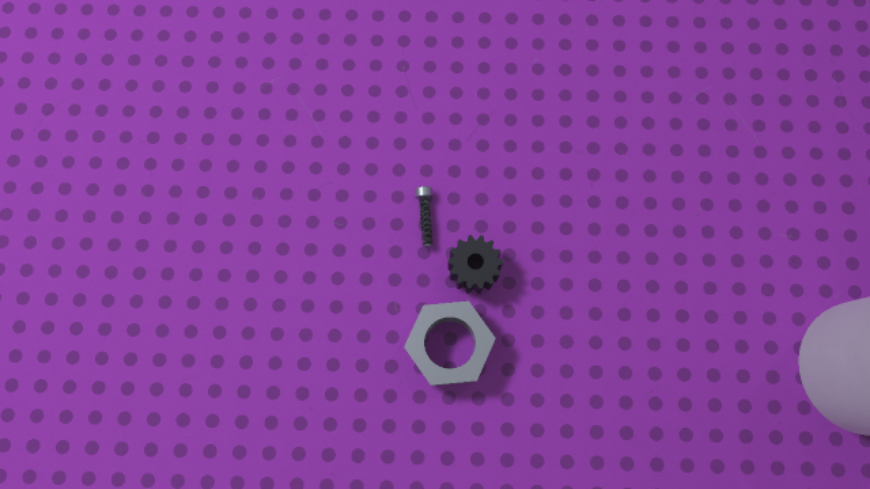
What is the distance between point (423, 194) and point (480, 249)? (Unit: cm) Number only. 4
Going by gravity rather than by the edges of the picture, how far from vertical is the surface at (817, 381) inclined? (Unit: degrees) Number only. 0
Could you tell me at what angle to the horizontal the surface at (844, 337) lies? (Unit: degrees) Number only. 90
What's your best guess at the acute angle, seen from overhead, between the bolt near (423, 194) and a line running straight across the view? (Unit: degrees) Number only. 86
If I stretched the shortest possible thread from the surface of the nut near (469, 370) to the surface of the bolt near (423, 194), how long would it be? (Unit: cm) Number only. 3
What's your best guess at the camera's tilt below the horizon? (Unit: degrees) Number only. 79
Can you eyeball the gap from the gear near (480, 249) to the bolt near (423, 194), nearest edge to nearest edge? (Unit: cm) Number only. 1
